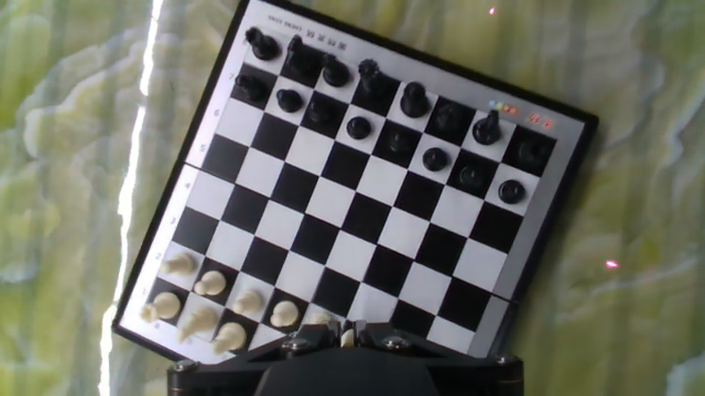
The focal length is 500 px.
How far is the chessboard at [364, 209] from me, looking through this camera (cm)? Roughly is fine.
Roughly 28 centimetres from the viewpoint.
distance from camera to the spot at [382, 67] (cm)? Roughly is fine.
I'd estimate 28 centimetres.
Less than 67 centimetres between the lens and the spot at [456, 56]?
Yes.
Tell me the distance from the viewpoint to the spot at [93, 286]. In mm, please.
The depth is 312 millimetres.
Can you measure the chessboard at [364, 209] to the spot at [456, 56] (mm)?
They're about 104 millimetres apart.
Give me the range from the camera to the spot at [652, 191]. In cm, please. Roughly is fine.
Its depth is about 27 centimetres.
